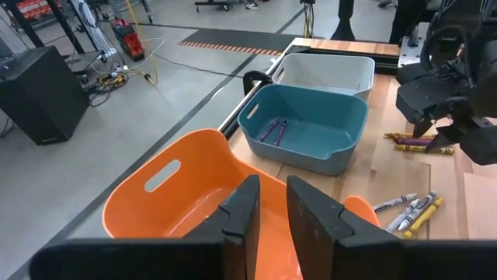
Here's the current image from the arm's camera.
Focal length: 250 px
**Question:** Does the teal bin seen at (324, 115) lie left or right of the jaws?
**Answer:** right

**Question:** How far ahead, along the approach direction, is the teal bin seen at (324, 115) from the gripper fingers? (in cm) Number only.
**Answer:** 38.4

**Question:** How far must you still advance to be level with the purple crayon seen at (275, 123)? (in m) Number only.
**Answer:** 0.417

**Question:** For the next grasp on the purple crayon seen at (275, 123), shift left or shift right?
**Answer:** right

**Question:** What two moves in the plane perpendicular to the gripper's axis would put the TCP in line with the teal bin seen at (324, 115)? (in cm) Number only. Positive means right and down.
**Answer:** (13.3, 6.3)

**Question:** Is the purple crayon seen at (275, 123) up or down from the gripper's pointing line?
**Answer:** down

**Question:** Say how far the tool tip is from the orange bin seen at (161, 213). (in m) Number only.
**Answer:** 0.303

